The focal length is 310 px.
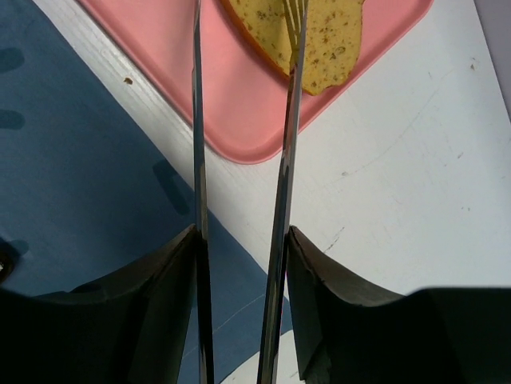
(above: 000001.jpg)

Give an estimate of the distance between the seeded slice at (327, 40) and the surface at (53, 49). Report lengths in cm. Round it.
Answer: Roughly 17 cm in a straight line.
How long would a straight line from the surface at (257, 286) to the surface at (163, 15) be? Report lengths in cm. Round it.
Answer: About 21 cm.
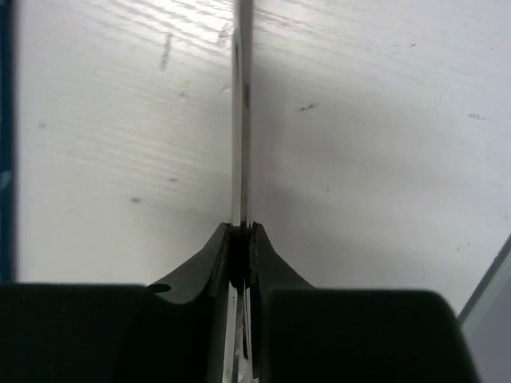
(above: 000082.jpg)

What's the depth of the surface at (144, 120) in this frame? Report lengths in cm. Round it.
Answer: Approximately 14 cm.
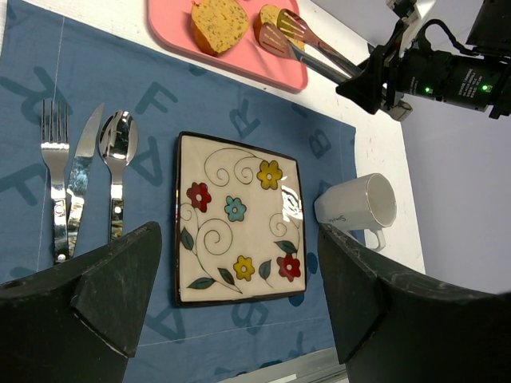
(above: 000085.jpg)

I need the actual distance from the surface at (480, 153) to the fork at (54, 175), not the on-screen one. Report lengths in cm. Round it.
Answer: Around 86 cm, point to point.
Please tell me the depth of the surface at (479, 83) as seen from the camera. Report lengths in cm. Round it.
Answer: Maybe 36 cm.
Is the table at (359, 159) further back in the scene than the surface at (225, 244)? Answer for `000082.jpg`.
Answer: yes
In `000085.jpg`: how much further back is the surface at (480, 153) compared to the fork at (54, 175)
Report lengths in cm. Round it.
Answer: That's about 43 cm.
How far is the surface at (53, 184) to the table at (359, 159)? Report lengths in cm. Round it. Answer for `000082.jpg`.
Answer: I get 15 cm.
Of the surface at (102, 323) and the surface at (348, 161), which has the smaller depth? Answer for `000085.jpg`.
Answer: That would be the surface at (102, 323).
